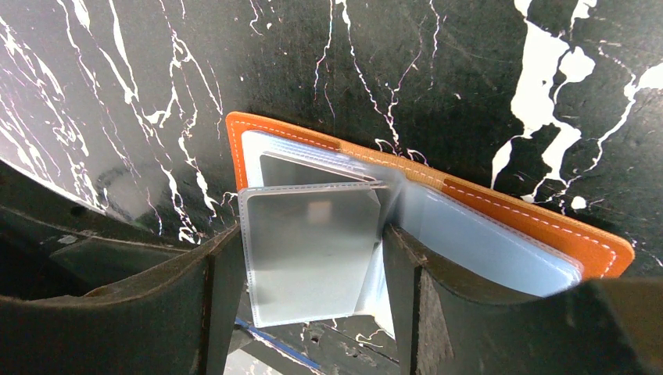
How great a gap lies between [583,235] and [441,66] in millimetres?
72

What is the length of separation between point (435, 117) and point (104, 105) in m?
0.216

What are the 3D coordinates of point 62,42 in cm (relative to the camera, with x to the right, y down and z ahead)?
(-16.4, -9.1, 20.4)

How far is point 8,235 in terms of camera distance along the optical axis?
0.485 feet

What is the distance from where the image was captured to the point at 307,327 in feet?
0.827

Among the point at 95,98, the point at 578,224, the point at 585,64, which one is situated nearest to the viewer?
the point at 585,64

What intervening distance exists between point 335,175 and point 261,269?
0.165 ft

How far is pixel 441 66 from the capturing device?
0.105 metres

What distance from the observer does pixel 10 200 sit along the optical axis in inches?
5.75

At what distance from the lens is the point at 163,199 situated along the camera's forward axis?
0.252 metres

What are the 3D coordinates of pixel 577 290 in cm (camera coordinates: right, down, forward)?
(2.8, 1.1, 3.8)

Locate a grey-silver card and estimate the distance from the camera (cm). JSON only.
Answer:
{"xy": [309, 258], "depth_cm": 14.3}

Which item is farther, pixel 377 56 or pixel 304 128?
pixel 304 128

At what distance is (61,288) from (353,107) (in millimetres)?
166

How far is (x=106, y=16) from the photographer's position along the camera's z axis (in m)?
0.171

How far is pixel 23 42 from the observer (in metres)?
0.228

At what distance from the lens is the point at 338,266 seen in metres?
0.147

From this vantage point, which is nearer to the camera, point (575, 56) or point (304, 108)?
point (575, 56)
